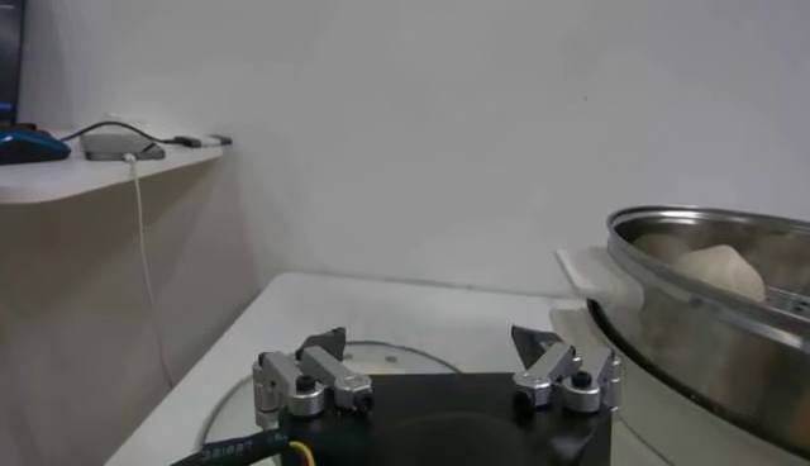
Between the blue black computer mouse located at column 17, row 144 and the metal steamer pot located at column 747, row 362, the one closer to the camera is the metal steamer pot.
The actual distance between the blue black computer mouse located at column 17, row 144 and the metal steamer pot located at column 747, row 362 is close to 63.0 cm.
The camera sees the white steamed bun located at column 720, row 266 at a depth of 37.1 cm.
